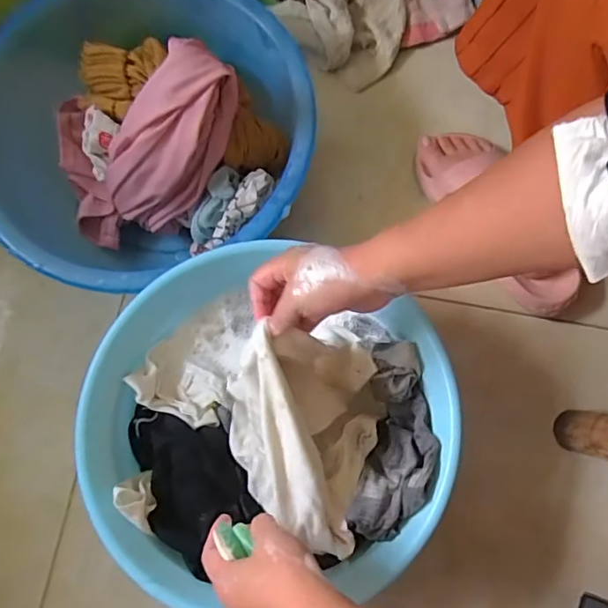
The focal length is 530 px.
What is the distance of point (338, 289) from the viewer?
377 millimetres

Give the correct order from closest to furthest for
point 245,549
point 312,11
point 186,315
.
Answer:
point 245,549 < point 186,315 < point 312,11

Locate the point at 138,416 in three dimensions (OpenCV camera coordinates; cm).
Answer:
(-16.7, 11.5, 54.2)

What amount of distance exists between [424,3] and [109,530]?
748 mm

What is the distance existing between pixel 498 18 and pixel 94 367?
18.91 inches

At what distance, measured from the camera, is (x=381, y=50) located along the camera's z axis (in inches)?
28.37

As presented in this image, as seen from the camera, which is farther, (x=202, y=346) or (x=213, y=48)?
(x=213, y=48)

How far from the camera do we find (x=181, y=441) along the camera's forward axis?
51.8 cm

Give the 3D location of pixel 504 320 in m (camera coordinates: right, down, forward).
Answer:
(0.236, 0.019, 0.612)

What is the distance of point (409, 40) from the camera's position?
2.389 ft

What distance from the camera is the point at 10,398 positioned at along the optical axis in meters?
0.61

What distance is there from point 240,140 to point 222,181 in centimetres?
4.7

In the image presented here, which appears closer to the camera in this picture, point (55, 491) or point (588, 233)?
point (588, 233)

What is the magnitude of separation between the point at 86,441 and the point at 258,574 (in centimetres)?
21.4

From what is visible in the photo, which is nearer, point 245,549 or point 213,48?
point 245,549

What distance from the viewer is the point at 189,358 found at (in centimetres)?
55.8

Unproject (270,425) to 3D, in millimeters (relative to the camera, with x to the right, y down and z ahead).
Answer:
(-28, 103, 445)

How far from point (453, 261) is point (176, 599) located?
0.37 m

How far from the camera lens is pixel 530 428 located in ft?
1.92

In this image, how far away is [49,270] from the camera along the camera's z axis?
551mm

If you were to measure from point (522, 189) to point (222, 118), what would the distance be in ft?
1.10

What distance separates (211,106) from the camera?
0.52 metres

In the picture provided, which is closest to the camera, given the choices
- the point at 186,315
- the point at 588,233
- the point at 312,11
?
the point at 588,233
